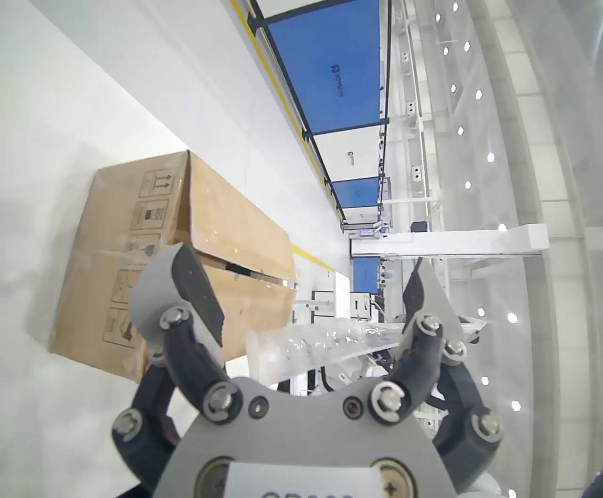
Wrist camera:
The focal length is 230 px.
The spot at (546, 205) is at a depth of 4.74 m.
Measured from the camera, the spot at (209, 246) is 0.23 m away.
From the viewpoint, the spot at (529, 257) is farther than the spot at (253, 95) by approximately 3.40 m.
A string stretched from the spot at (253, 95) to the spot at (546, 205) would measure 6.60 m.
The spot at (384, 442) is at a depth of 0.05 m.
The distance from the camera to the spot at (465, 161) comes out to 5.94 m.
